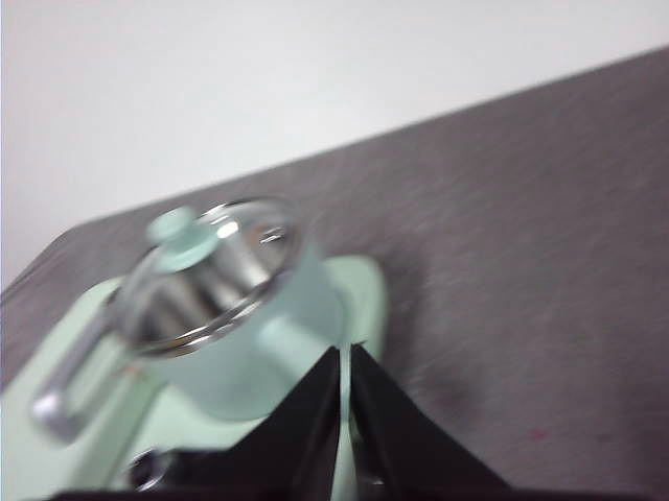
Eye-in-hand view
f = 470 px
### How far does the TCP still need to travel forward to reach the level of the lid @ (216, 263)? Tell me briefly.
8.9 inches forward.

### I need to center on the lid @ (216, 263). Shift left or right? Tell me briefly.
Left!

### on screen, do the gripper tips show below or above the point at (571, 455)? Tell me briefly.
In the photo, the gripper tips are above the point at (571, 455).

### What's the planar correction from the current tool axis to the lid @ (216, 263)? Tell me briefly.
Shift 3.8 inches left and 2.7 inches down.

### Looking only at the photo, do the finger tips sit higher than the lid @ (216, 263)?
No.

